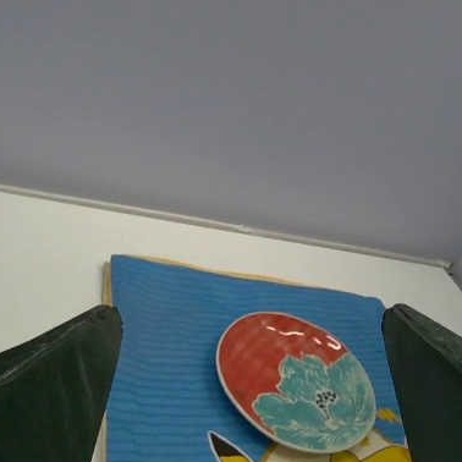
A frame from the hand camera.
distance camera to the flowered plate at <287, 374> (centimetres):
61.2
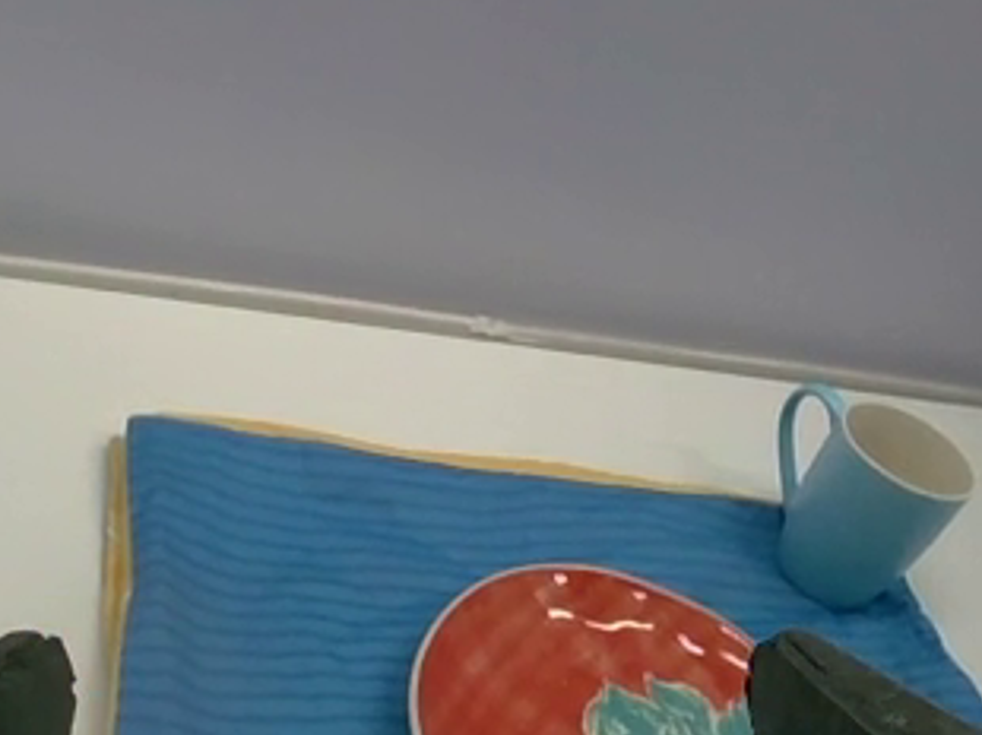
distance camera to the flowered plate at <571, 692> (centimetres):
59.2
